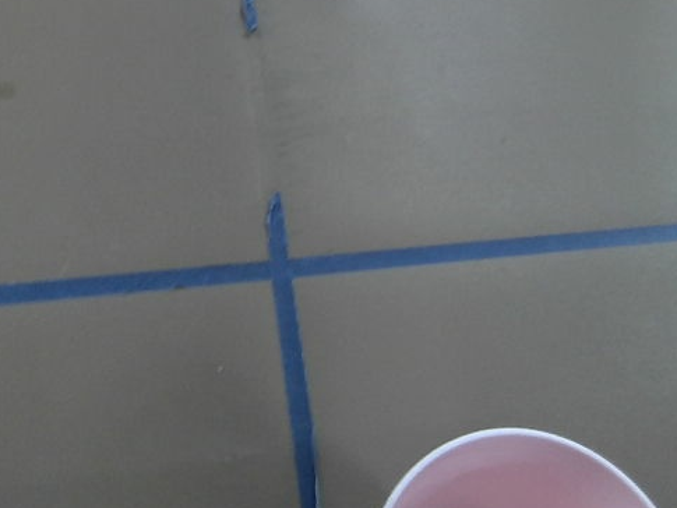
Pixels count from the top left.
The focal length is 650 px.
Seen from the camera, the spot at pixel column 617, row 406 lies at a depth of 308 mm.
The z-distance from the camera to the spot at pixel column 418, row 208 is 337 mm.
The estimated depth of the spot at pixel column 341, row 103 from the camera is 358 mm.
